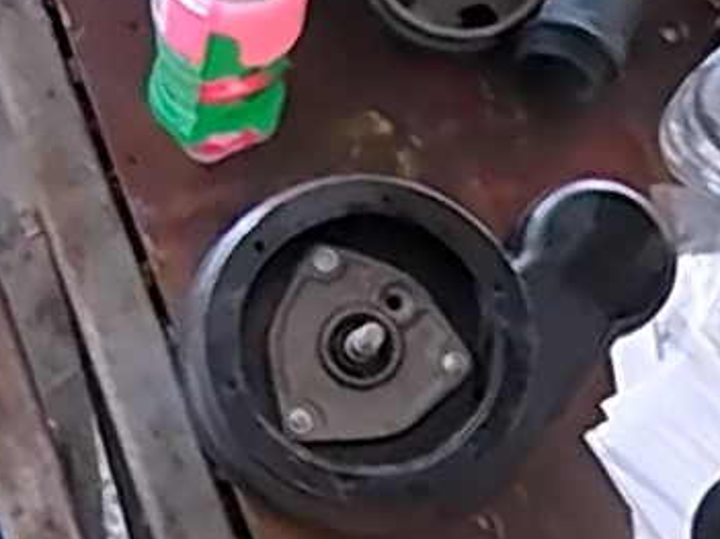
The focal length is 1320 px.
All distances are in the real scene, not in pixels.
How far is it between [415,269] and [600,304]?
63mm

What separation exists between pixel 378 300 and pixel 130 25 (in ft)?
0.86

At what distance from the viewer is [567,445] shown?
2.077ft

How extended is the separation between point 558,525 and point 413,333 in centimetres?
20.7

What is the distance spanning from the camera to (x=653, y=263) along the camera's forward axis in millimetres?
461

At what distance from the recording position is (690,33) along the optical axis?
70.1cm

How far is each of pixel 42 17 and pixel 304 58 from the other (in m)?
0.14

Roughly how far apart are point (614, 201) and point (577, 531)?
0.709 ft

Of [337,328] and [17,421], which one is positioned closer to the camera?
[337,328]

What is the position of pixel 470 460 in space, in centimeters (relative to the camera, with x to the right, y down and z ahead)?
(3.6, 6.2, 43.8)

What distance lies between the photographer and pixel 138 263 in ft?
2.05

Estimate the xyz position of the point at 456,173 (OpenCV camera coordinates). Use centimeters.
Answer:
(4.8, -4.9, 67.6)

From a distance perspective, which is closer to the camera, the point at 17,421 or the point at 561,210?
the point at 561,210

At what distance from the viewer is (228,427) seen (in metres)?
0.43

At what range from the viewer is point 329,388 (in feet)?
1.48

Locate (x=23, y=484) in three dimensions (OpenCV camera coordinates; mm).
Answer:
(-154, 99, 590)

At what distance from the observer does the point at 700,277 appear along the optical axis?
0.65m

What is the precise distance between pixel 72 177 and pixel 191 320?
219mm

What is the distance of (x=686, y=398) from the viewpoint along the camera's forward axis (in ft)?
2.08

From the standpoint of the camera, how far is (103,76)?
0.65m
